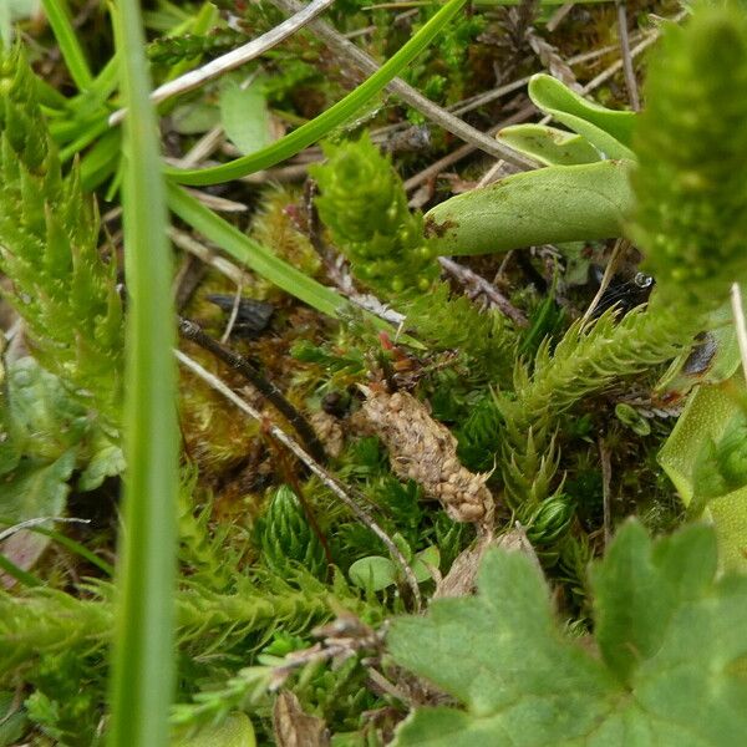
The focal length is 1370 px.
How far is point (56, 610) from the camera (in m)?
0.077
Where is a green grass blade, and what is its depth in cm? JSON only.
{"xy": [253, 253], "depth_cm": 10.0}
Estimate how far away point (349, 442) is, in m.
0.093
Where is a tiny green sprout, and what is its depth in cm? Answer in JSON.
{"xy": [374, 219], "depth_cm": 7.4}
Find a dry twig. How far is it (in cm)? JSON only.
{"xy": [309, 465], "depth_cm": 8.5}
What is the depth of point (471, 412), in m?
0.090
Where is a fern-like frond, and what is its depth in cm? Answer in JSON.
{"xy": [575, 384], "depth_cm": 8.3}
